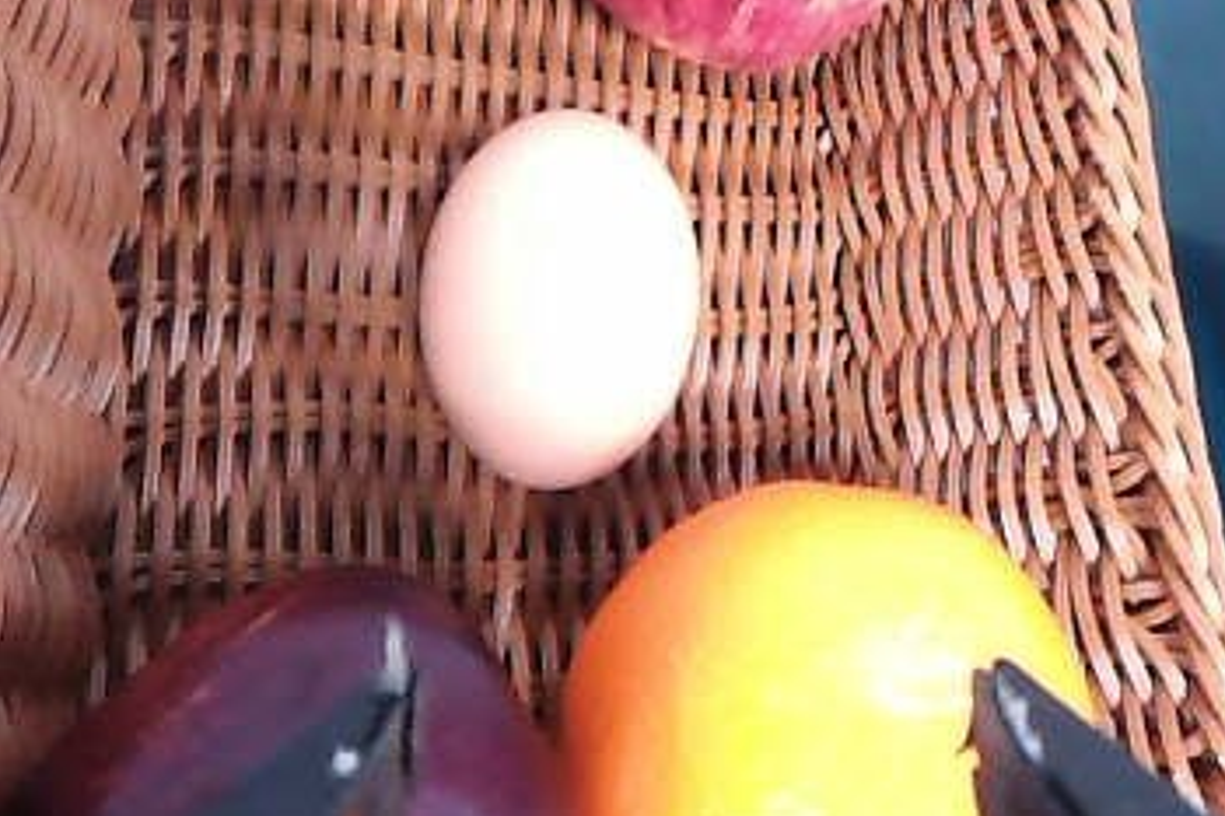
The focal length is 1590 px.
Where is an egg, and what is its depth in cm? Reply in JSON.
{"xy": [565, 253], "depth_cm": 23.9}
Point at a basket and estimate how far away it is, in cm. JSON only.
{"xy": [159, 120], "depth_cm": 26.1}
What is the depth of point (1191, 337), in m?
0.349
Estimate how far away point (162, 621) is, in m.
0.236
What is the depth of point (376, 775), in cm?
10.8
